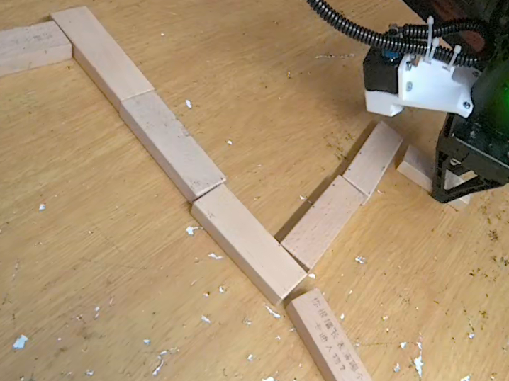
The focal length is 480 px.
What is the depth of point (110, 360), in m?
0.277
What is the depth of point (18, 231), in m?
0.291
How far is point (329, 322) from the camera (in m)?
0.336
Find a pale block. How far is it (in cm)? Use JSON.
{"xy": [225, 217], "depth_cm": 34.1}
